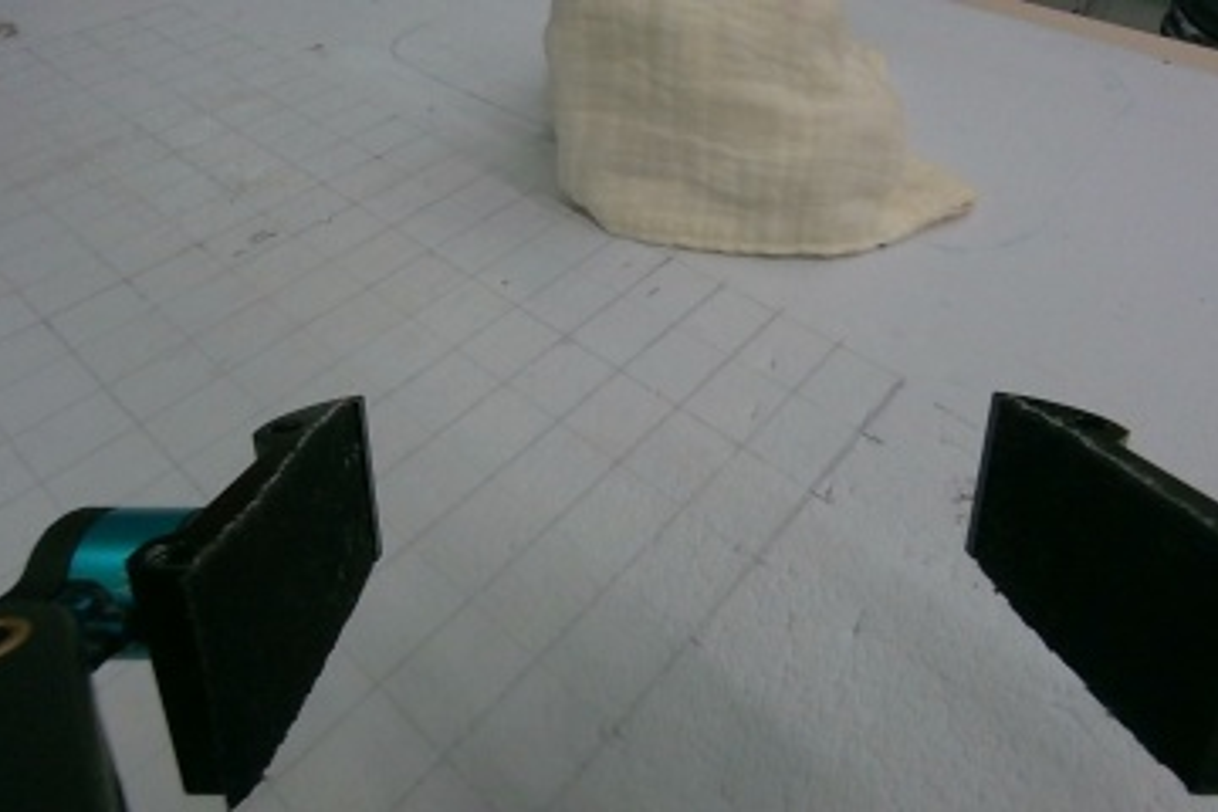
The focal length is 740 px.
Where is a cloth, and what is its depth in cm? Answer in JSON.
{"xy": [732, 150], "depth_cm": 22.3}
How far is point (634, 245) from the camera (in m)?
0.23
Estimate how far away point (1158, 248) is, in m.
0.23
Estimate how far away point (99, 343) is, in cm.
20.3
